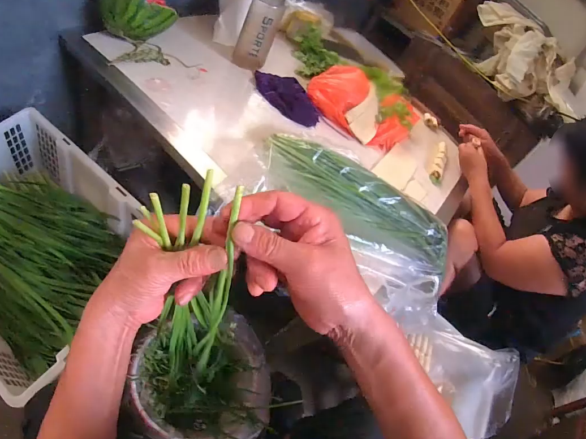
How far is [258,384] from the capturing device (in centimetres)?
59.3

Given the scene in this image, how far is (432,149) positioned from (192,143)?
63.7 centimetres

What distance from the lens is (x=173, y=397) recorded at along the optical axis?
533mm

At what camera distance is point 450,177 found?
2.691 ft

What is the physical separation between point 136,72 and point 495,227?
0.870 metres

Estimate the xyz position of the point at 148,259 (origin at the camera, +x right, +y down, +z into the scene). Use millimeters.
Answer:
(-110, 30, 248)

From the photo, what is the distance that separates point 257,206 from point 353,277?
9.0 cm

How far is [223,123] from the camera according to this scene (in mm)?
568

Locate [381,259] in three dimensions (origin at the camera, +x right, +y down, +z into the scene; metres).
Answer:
(0.132, 0.055, 0.501)

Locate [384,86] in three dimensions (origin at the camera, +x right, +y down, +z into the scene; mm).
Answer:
(270, -370, 903)

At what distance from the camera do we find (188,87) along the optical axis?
584mm

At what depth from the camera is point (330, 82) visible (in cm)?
69.6

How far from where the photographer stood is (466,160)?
2.697ft

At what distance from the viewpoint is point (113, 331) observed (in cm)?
25.1

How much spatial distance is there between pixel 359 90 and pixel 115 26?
0.536 meters

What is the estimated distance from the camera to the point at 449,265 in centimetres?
79.1

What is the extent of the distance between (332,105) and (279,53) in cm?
27.2
